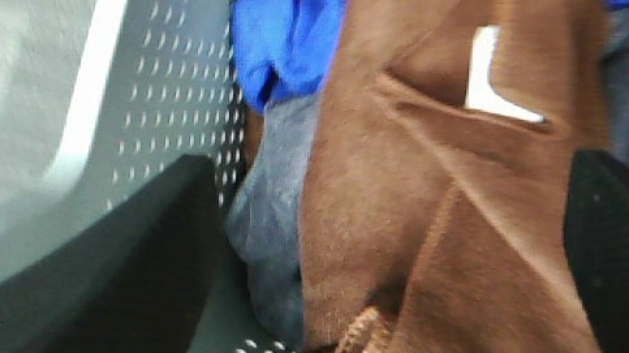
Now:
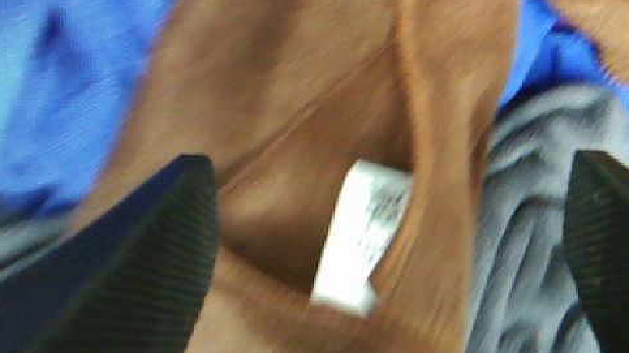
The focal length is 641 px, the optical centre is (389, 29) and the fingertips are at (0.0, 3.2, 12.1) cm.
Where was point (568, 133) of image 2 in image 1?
out of view
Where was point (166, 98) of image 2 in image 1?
[363, 5]
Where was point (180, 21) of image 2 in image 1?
out of view
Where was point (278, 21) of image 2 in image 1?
out of view
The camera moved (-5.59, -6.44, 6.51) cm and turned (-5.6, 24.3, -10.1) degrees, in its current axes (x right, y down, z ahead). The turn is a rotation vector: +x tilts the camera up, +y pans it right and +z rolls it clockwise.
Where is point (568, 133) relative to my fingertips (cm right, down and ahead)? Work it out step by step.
In image 1: out of view, so can't triangulate
Estimated depth: about 24.0 cm
Right of the camera = (x - centre x) * depth / focal length = (568 - 389) * 24.0 / 641 = 6.7 cm
Down from the camera = (y - centre y) * depth / focal length = (133 - 29) * 24.0 / 641 = 3.9 cm
From the fingertips = (right, down, depth) - fingertips = (6.7, 3.9, 24.0) - (0.0, 3.2, 12.1) = (6.7, 0.7, 11.9) cm
Between the fingers? no
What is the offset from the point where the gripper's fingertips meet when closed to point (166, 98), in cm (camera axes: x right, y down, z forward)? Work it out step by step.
In image 1: (363, 5)
Lens distortion: small
With the camera's turn undone = (363, 5) rotated by (5.6, -24.3, 10.1) degrees = (79, -96)
Shift in y = -96 - 98 = -194 px
Pixels from centre = -96 - 29 = -125 px
Depth = (focal length * move down - pixels from centre * move ahead) / shift = (641 * (-6.44) - (-125) * 6.51) / (-194) = (-4128.04 - (-813.75)) / (-194) = -3314.29 / (-194) = 17.1 cm
Right of the camera = (x - centre x) * depth / focal length = (166 - 389) * 17.1 / 641 = -5.9 cm
Down from the camera = (y - centre y) * depth / focal length = (98 - 29) * 17.1 / 641 = 1.8 cm
From the fingertips = (right, down, depth) - fingertips = (-5.9, 1.8, 17.1) - (0.0, 3.2, 12.1) = (-5.9, -1.4, 5.0) cm
Between the fingers? no
